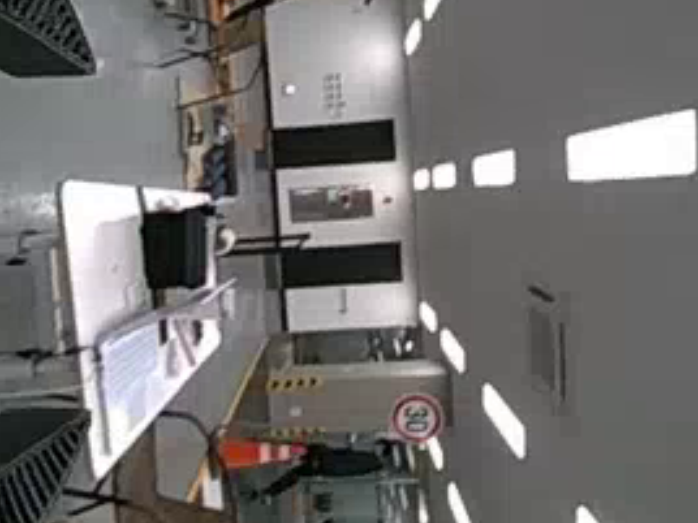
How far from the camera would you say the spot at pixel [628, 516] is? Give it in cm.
333 cm

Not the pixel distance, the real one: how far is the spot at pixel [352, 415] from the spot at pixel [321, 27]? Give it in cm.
587 cm

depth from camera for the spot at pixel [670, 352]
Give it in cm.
277 cm

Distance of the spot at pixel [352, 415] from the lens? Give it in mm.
8045 mm

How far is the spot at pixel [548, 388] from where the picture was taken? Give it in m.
4.30 m

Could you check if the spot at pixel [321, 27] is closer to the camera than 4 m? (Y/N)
N

